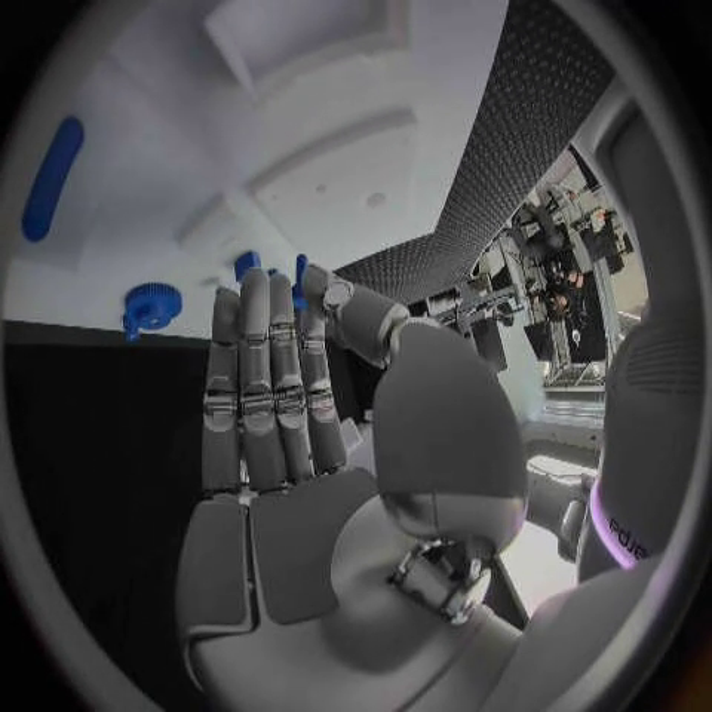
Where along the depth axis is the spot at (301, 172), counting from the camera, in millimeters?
Estimated at 106 mm.
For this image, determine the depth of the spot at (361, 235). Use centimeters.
Its depth is about 19.7 cm.
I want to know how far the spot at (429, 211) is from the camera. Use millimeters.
The camera is 187 mm from the spot at (429, 211).
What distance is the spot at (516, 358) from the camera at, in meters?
It's roughly 2.073 m from the lens.
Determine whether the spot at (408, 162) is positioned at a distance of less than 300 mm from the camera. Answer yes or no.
Yes.
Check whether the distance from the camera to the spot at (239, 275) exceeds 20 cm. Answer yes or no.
No.
